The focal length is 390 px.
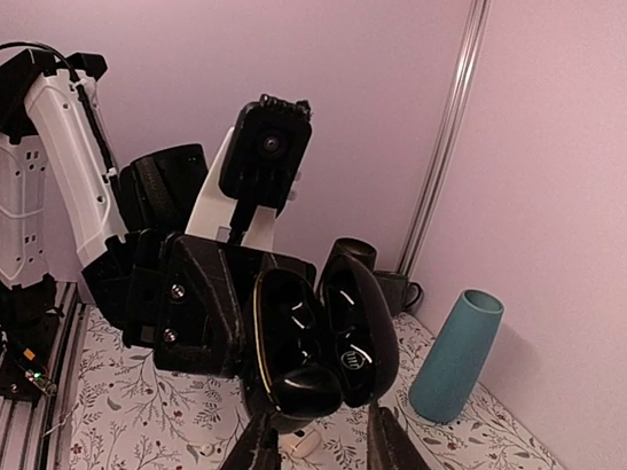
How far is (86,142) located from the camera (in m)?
0.291

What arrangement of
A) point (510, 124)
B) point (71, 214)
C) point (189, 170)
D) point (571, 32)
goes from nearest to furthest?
point (189, 170) → point (71, 214) → point (571, 32) → point (510, 124)

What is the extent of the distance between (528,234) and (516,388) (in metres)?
0.283

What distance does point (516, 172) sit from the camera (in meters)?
0.665

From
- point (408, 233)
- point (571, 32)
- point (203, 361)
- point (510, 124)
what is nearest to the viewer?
point (203, 361)

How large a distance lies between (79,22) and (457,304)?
29.51 inches

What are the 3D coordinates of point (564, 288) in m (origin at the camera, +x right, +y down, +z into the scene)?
(0.417, 0.091, 0.555)

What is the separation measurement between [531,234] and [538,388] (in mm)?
275

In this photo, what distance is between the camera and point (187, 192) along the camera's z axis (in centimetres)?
26.0

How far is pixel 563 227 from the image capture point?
567 mm

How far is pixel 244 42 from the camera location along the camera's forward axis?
61.8 cm

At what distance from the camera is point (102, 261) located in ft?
0.911

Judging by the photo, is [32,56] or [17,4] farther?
[17,4]

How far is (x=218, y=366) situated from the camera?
0.122m

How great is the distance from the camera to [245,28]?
60.8cm

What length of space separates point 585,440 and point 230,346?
0.652 m

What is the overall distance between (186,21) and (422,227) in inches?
26.37

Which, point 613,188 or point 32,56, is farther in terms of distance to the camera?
point 613,188

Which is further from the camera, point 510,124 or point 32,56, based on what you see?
point 510,124

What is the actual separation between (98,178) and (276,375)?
26.9cm

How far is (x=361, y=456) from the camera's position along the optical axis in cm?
47.7

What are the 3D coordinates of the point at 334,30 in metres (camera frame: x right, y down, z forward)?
(0.038, -0.382, 0.662)

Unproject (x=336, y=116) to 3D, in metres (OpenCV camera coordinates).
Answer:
(0.045, -0.231, 0.737)
